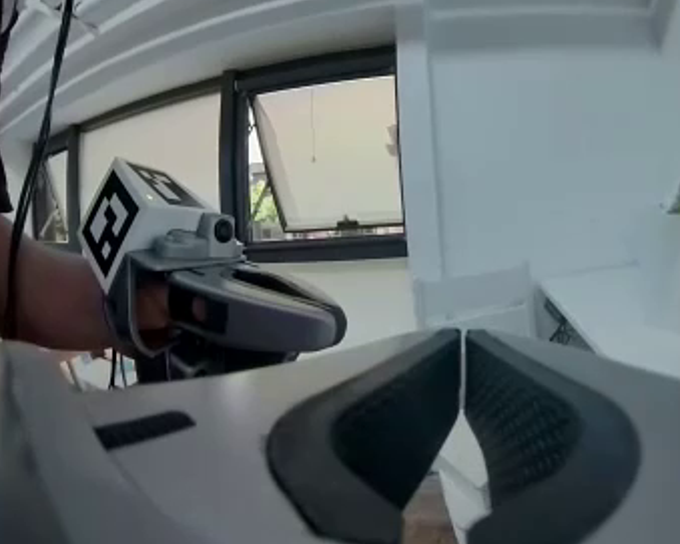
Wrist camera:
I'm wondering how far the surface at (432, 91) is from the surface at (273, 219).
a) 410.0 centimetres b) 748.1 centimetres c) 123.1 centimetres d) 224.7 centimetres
c

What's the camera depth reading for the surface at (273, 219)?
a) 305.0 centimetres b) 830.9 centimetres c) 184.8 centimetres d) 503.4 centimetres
c

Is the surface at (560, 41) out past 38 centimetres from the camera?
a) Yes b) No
a

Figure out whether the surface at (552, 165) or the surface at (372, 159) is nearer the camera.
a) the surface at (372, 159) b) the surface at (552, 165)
b

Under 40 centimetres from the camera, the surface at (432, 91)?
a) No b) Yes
a

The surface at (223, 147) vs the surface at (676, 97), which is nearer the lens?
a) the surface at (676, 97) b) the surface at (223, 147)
a

